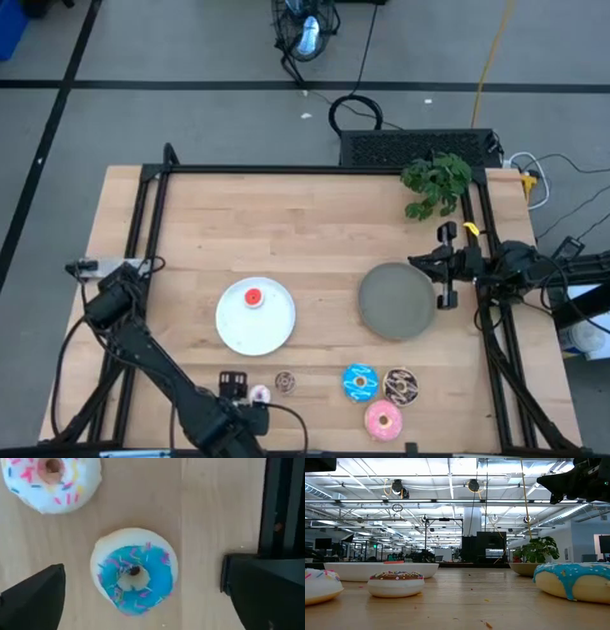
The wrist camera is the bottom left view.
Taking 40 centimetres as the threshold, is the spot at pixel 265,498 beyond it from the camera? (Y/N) N
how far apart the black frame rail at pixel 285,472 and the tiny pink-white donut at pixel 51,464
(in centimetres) Just about 12.4 centimetres.
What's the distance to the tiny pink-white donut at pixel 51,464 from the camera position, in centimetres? Roughly 12.5 centimetres from the viewpoint.
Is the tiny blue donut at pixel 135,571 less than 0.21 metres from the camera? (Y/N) Y
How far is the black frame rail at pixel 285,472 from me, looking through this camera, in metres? 0.144 metres or so.
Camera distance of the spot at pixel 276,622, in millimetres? The spot at pixel 276,622 sits about 83 millimetres away.
